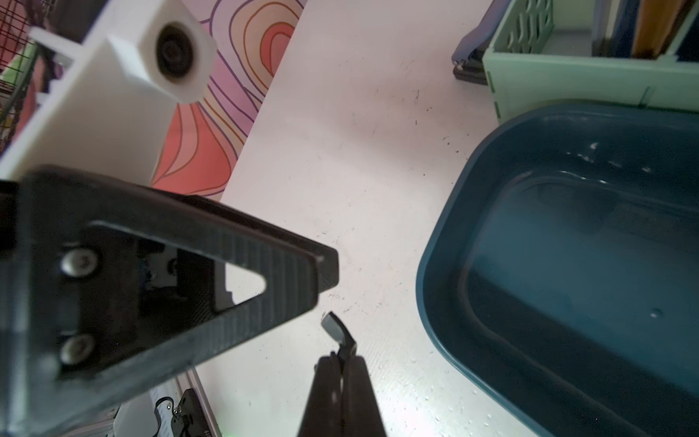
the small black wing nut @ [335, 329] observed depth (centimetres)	10
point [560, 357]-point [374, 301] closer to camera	point [560, 357]
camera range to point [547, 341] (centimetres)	19
